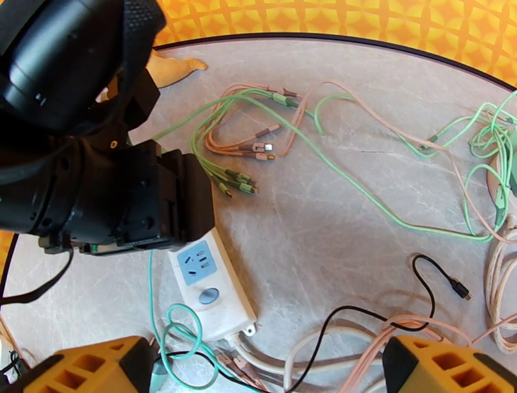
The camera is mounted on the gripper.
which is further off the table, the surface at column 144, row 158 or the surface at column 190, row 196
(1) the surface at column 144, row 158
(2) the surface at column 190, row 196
1
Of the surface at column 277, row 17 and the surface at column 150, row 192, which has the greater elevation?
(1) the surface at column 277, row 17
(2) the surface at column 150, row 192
2
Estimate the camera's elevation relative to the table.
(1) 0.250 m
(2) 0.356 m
1
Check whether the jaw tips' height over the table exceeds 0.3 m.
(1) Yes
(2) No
2
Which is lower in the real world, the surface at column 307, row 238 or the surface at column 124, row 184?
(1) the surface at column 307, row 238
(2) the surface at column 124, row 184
1
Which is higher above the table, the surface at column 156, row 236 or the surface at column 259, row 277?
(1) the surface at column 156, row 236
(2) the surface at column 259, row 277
1
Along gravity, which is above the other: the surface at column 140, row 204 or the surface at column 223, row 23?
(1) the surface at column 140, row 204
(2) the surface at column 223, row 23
1
